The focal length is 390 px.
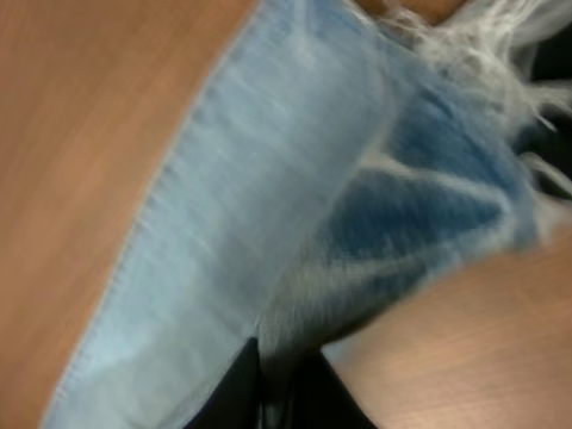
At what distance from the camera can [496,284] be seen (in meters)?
0.166

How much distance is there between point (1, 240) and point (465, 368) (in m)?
0.436

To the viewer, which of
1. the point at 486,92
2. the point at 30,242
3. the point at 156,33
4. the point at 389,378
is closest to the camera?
the point at 486,92

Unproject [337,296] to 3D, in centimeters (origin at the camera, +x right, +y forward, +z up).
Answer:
(2.7, 20.5, -4.3)

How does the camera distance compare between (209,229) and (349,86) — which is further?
(209,229)

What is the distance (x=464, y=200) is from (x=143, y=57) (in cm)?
20.2

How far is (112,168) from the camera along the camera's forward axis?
0.909 feet

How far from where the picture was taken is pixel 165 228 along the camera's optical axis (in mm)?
261

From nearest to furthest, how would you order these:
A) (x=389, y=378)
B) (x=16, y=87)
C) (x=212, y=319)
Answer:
(x=389, y=378) < (x=212, y=319) < (x=16, y=87)

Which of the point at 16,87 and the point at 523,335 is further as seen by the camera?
the point at 16,87

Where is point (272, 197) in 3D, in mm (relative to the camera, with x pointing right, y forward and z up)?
(-7, 211, 9)

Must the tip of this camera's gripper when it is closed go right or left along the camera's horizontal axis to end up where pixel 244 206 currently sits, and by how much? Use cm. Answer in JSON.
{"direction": "left", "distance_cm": 2.2}

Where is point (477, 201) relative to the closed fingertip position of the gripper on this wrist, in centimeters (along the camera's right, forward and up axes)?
(8.1, 6.6, 4.0)

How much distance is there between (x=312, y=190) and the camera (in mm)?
198

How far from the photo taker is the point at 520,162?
14.8 cm

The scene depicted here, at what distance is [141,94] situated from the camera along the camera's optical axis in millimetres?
246

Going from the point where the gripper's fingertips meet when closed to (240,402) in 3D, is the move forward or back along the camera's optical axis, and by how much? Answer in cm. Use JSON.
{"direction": "back", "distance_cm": 3.4}

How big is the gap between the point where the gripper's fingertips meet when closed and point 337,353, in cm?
13.3

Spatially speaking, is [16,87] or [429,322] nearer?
[429,322]

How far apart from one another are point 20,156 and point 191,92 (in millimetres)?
211

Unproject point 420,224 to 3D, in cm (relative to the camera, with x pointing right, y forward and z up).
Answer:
(6.0, 17.4, -0.5)

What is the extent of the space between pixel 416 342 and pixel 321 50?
147mm

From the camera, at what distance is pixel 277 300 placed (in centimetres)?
22.6

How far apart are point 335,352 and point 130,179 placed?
17.9 cm

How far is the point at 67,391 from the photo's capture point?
400 mm

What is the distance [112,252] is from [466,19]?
27.7 cm

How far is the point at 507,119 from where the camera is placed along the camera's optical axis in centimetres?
14.5
